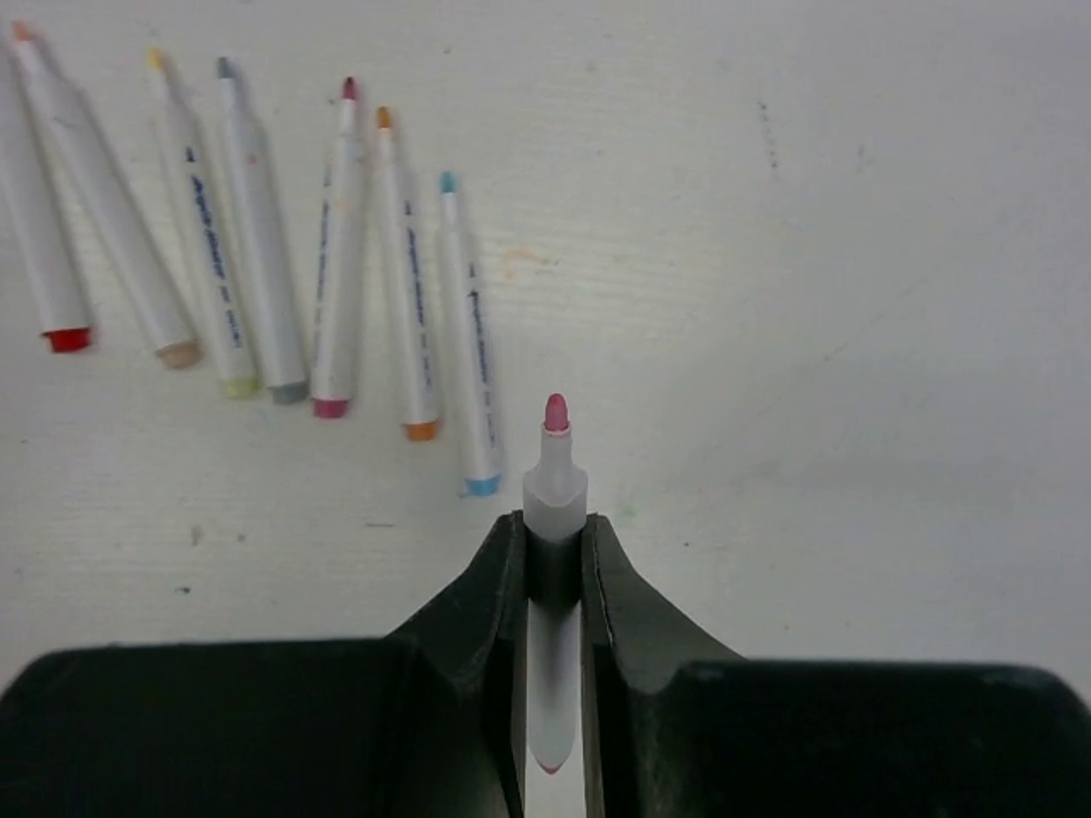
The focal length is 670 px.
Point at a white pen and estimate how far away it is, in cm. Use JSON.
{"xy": [270, 311], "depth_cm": 21.8}
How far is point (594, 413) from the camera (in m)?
0.251
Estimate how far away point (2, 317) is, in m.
0.214
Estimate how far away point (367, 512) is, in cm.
24.2
